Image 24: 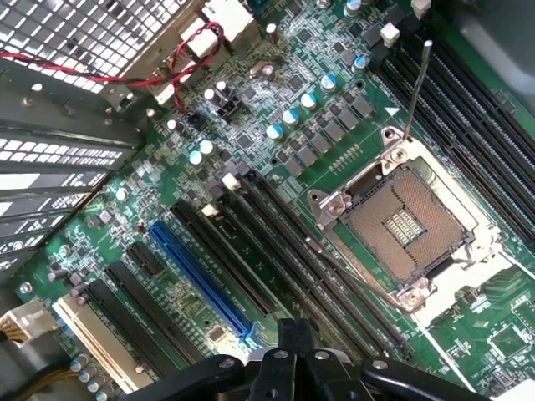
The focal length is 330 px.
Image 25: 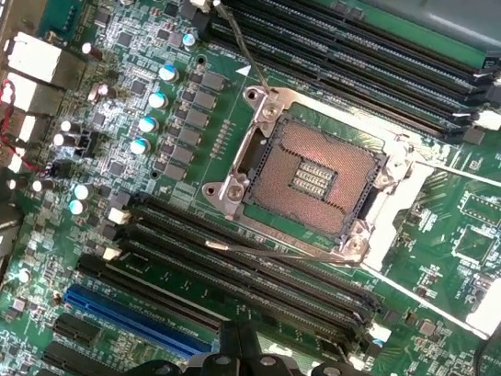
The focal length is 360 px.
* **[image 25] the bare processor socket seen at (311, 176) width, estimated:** 58 mm.
